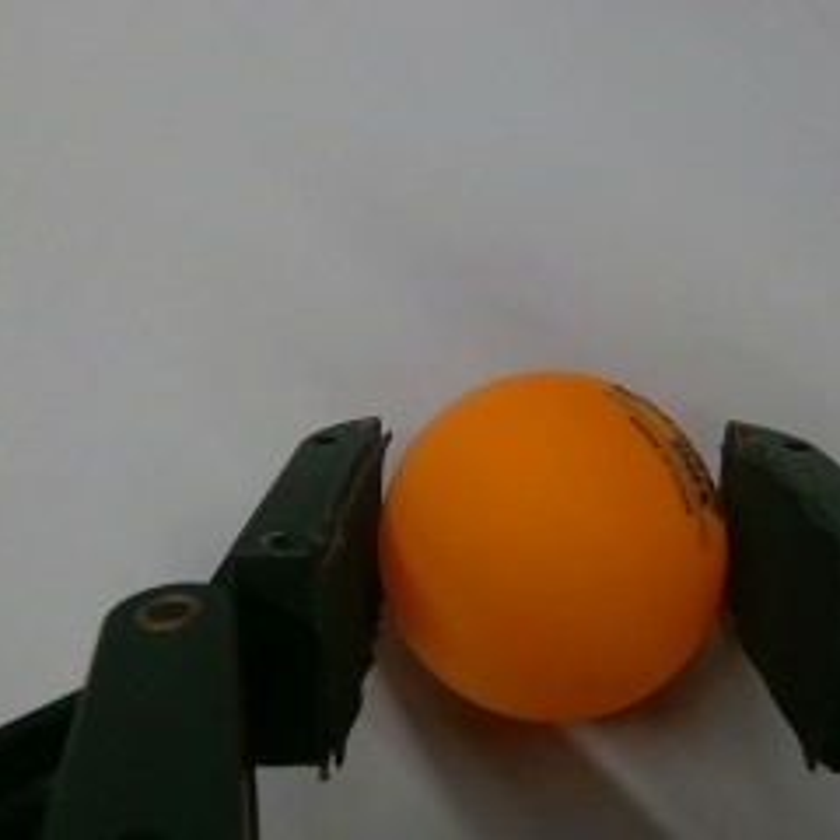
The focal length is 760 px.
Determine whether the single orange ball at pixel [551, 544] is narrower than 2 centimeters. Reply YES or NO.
NO
